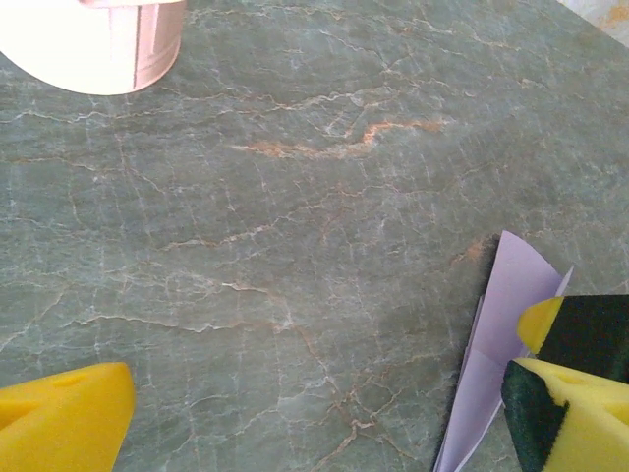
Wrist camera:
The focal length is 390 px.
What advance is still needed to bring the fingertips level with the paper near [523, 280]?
That'd be 18.5 centimetres.
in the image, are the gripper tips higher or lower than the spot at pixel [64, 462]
The gripper tips are higher in the image.
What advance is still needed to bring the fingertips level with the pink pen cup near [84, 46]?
That'd be 11.1 centimetres.
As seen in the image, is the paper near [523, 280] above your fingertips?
Yes.
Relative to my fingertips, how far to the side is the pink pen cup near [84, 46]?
Roughly 9.9 centimetres left.
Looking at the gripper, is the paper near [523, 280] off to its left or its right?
Should be right.
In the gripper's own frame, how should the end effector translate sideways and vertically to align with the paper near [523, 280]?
You'd move 16.0 centimetres right and 8.7 centimetres down.
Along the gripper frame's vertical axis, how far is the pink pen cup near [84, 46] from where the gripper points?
7.4 centimetres up.
